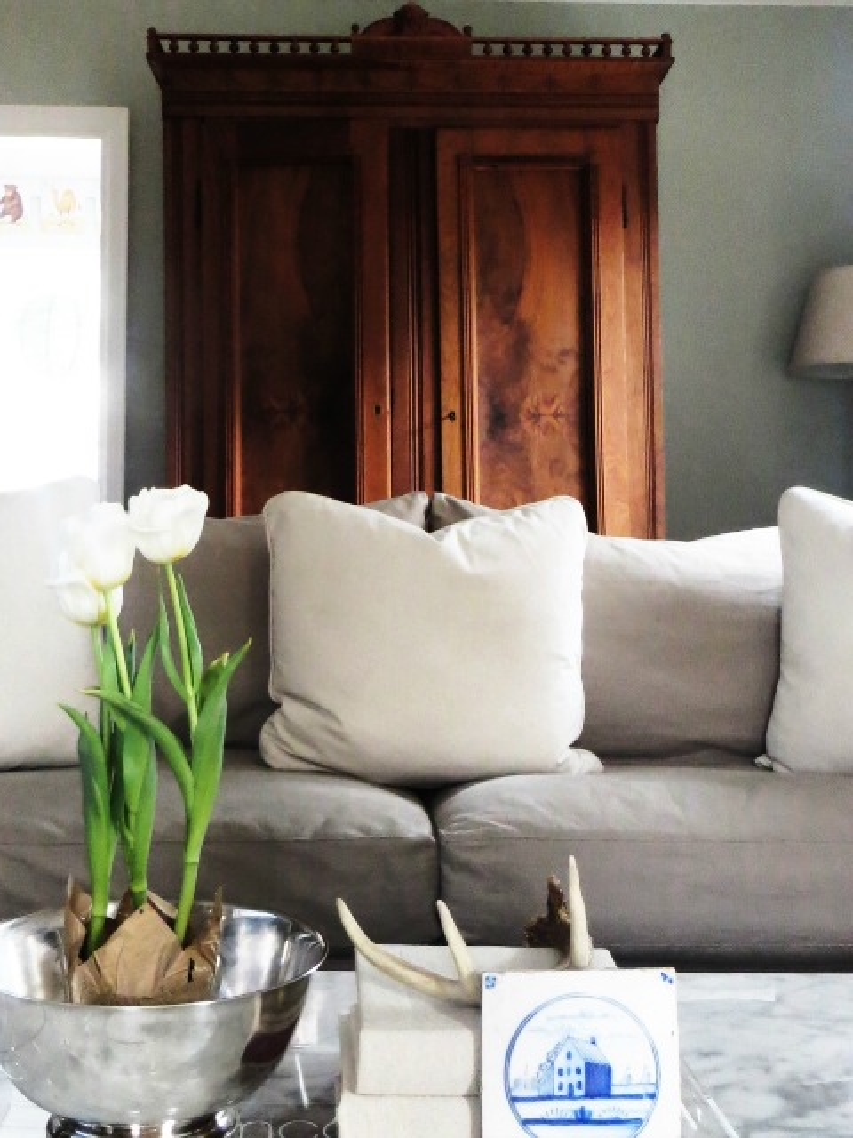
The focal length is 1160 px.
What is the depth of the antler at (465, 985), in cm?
74.1
